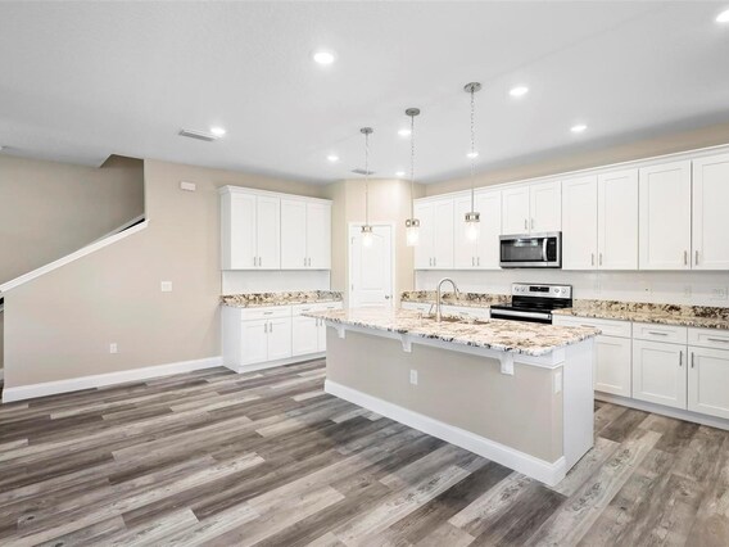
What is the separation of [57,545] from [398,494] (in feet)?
6.16

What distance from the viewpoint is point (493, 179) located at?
571cm

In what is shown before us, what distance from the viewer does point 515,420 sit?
2.74 meters

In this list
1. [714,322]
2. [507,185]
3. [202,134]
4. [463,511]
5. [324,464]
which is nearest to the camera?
[463,511]

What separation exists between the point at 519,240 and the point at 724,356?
7.66 feet

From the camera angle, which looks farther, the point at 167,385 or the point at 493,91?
the point at 167,385

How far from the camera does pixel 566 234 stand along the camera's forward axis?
4.70 meters

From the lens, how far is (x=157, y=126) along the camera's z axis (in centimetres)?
396

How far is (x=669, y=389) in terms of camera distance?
3654mm

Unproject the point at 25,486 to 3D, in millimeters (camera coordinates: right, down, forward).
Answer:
(-2264, 1417, 2629)

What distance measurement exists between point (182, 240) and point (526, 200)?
183 inches

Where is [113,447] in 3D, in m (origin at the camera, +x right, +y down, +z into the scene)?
(-2.02, 1.40, 3.16)

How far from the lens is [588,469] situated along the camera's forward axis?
2.75m

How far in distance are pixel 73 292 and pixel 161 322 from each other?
1037 mm

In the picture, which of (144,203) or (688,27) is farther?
(144,203)

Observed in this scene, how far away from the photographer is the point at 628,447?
308 centimetres

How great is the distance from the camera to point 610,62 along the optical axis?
8.91 ft

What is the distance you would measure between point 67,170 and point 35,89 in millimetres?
2774

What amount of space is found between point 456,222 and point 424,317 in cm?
269

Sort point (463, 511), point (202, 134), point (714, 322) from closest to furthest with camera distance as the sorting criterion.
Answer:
1. point (463, 511)
2. point (714, 322)
3. point (202, 134)

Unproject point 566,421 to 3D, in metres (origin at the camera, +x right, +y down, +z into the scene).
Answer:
(1.38, 1.01, 2.67)

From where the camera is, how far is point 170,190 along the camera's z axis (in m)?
5.33

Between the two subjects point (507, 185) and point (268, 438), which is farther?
point (507, 185)
